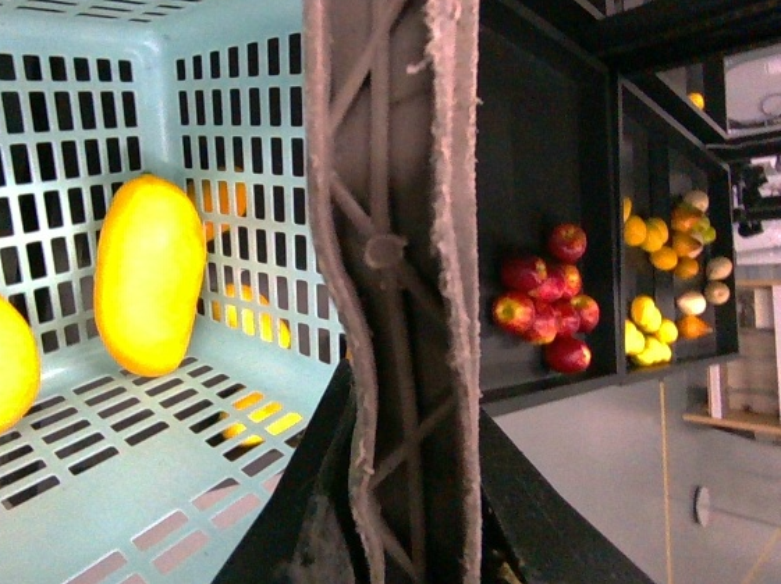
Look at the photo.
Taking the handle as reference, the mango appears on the left side in the photo.
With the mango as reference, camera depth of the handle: closer.
